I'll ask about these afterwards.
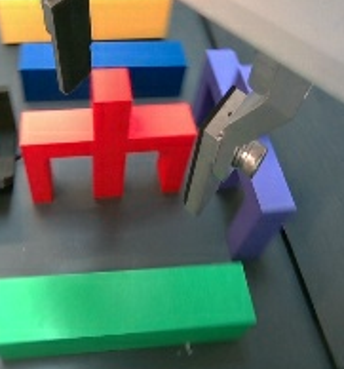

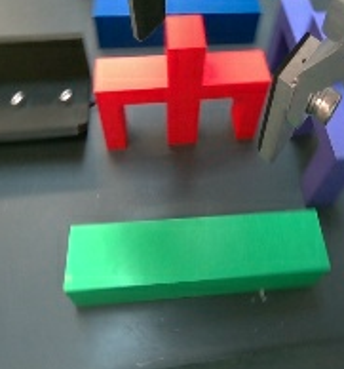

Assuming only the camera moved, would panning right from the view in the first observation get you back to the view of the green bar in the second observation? no
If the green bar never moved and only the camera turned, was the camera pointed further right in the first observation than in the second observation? yes
